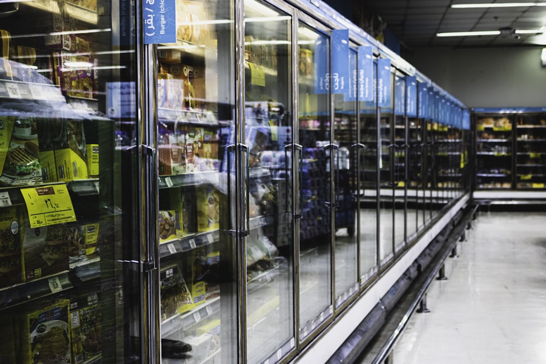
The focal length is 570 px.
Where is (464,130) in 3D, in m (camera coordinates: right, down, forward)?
(4.90, -1.32, 14.66)

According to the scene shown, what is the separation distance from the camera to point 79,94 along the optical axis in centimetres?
183

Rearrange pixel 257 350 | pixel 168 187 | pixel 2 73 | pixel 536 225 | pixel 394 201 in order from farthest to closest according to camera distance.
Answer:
1. pixel 536 225
2. pixel 394 201
3. pixel 257 350
4. pixel 168 187
5. pixel 2 73

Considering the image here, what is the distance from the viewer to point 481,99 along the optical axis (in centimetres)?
1656

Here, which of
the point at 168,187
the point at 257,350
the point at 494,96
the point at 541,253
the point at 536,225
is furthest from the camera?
the point at 494,96

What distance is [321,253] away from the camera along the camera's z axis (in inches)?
149

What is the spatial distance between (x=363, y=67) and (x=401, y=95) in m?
2.38

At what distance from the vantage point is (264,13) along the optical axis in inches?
111

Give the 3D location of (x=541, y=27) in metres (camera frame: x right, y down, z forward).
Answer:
(6.38, -3.67, 13.66)

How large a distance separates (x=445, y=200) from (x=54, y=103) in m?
9.51

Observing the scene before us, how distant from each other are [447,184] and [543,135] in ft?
21.2

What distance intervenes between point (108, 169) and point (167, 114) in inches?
19.5

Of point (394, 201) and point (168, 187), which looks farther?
point (394, 201)

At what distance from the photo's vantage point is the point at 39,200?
1666 millimetres

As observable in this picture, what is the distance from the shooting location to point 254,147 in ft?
9.96

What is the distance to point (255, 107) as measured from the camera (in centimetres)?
300

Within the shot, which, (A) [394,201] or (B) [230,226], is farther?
(A) [394,201]

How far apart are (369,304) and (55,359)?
3.12 metres

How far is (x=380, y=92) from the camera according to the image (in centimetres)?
502

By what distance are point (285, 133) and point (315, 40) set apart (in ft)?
2.49

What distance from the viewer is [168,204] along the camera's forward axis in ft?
7.70

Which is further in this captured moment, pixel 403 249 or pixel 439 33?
pixel 439 33

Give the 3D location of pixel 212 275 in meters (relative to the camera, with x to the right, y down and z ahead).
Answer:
(-0.27, 0.41, 2.52)
